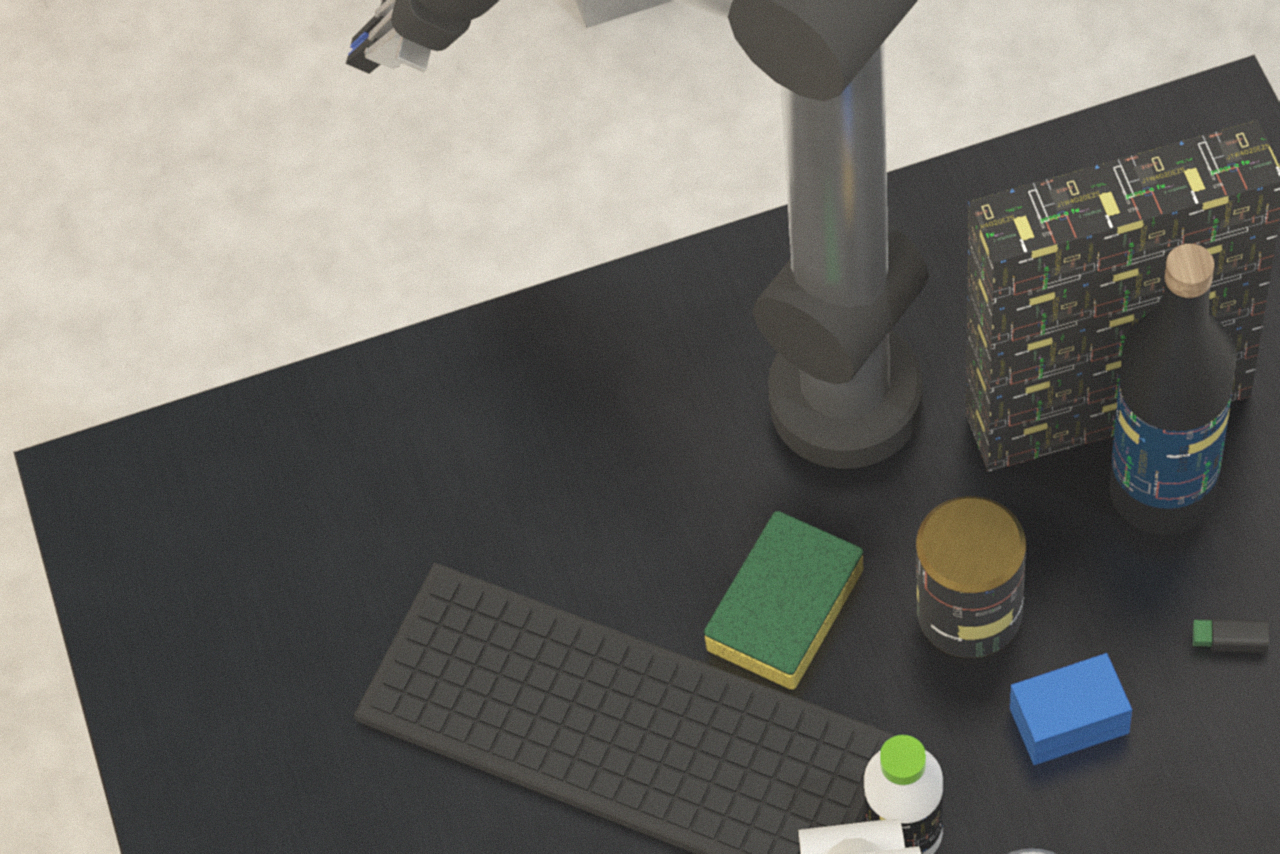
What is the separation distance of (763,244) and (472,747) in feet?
1.523

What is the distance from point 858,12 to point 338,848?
28.13 inches

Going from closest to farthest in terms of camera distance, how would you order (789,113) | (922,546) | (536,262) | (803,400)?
(789,113) → (922,546) → (803,400) → (536,262)

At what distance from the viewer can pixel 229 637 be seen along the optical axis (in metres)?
2.390

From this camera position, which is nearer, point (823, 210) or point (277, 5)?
point (823, 210)

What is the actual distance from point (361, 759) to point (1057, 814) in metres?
0.485

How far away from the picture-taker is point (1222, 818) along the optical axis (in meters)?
2.262

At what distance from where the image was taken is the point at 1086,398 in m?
2.354

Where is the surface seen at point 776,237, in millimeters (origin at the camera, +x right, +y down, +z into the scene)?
(103, -144, 2522)

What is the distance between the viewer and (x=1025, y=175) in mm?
2532

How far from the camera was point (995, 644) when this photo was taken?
232.1cm

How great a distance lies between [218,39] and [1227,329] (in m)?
1.689

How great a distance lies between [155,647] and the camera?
2.391 metres

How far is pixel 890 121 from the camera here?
359.4 centimetres

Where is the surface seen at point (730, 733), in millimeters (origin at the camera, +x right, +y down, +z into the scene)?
(63, 212, 2303)

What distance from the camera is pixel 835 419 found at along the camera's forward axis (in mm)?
2399

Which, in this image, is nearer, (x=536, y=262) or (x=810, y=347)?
(x=810, y=347)
